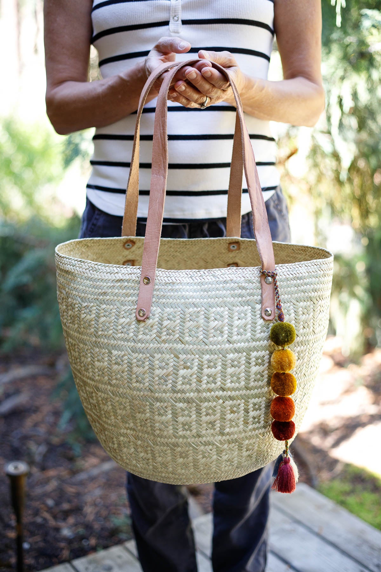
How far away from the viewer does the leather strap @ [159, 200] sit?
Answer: approximately 1.173 metres
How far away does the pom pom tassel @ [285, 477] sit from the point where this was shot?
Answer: approximately 1.195 metres
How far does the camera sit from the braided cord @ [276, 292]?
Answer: approximately 1.152 metres
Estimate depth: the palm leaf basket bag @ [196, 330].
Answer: approximately 1.141 metres
